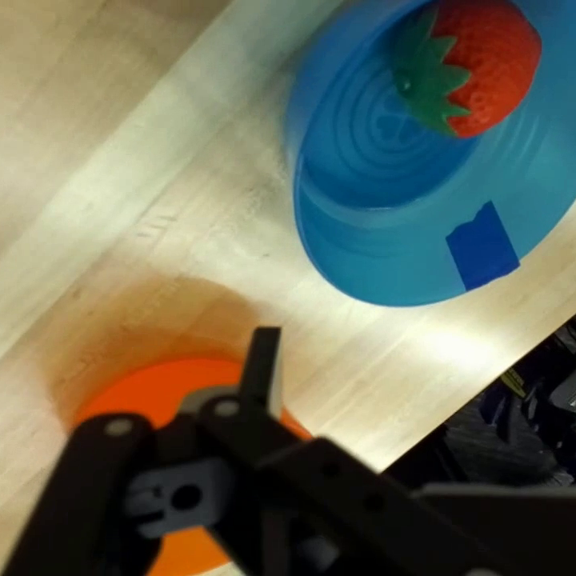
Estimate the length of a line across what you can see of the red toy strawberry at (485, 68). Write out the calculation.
Physical size ~ 4.6 cm
Endpoints: (394, 68), (535, 68)
Size in pixels = 535 - 394 = 141 px
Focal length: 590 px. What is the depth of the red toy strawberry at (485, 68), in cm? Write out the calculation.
Depth = focal length * physical size / size in pixels = 590 * 4.6 / 141 = 19.2 cm
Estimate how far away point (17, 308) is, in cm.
21.9
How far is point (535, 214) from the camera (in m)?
0.238
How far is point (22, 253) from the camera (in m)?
0.207
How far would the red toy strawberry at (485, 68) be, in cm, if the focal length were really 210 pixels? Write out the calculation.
Depth = focal length * physical size / size in pixels = 210 * 4.6 / 141 = 6.9 cm
